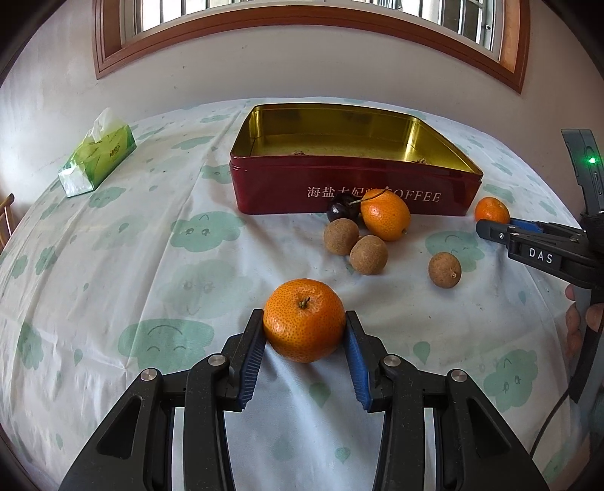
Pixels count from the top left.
The real-world width of the oval orange fruit located at (305, 316) is close to 3.7 cm.
From the oval orange fruit located at (305, 316) to the dark cherry located at (340, 208) it is 9.2 cm.
Given the tangerine located at (489, 208) and the oval orange fruit located at (305, 316), the farther one from the lens is the tangerine.
